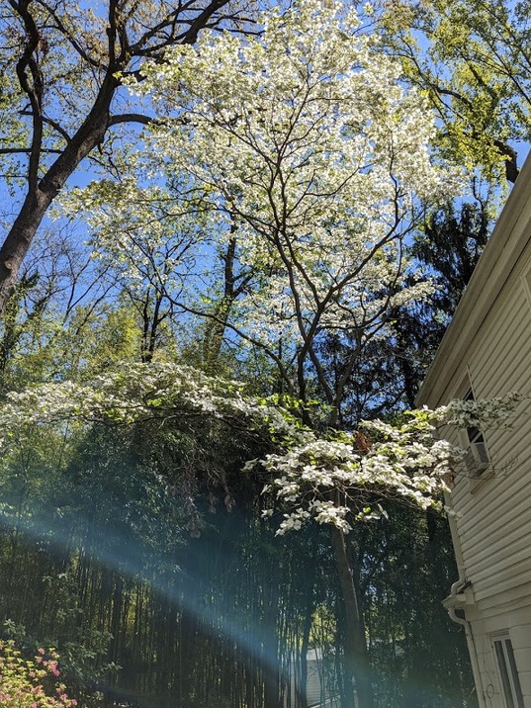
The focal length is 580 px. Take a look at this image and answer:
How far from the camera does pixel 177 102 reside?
5.07 m

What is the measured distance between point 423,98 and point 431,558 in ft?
19.2

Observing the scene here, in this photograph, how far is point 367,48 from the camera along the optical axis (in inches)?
199

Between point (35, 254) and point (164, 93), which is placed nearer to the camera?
point (164, 93)

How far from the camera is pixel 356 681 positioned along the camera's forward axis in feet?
19.1

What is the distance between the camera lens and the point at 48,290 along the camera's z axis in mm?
11080

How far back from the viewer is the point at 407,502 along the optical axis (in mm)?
4210

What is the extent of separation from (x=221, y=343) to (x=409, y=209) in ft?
11.4

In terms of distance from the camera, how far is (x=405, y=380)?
359 inches

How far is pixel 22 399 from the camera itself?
15.7ft

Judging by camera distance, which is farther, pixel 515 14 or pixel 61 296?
pixel 61 296

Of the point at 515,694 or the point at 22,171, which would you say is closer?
the point at 515,694

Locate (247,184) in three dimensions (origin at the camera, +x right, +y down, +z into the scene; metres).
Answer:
(-0.18, -1.69, 5.74)

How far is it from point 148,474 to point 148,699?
2.34m

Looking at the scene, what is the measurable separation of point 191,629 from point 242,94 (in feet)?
18.7

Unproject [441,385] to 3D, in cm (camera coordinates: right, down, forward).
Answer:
(182, 32, 599)

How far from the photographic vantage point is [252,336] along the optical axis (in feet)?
24.9

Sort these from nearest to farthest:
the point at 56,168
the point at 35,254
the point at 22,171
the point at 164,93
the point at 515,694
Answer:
the point at 515,694, the point at 164,93, the point at 56,168, the point at 22,171, the point at 35,254

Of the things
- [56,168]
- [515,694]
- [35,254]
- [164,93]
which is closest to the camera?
[515,694]

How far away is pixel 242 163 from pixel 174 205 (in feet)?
4.65

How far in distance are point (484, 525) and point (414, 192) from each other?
321 cm

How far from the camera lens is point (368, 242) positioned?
6.48 metres

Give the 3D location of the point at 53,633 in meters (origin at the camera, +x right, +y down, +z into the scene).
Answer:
(-2.21, 2.91, 6.09)
